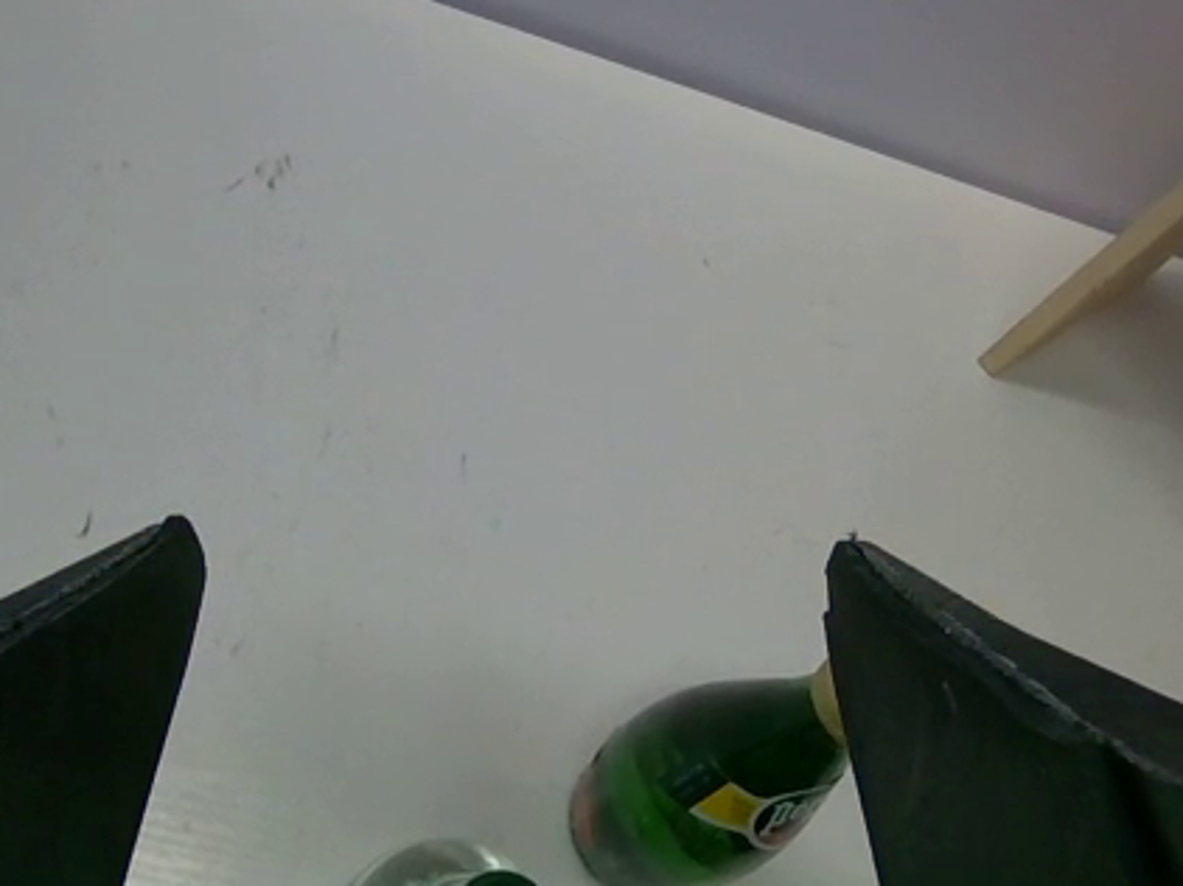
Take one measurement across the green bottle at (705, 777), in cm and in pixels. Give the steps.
True size ≈ 6.4 cm
Edge pixels: (687, 692), (727, 878)
Size in pixels = √((727 - 687)² + (878 - 692)²) = 190 px
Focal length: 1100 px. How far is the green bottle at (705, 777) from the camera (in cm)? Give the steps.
Distance from the camera = focal length × true size / size in pixels = 1100 × 6.4 / 190 = 37.1 cm
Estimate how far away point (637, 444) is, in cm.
55.4
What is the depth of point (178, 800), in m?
0.405
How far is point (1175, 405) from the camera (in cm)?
70.8
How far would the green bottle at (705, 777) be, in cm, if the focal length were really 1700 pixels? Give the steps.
Distance from the camera = focal length × true size / size in pixels = 1700 × 6.4 / 190 = 57.3 cm
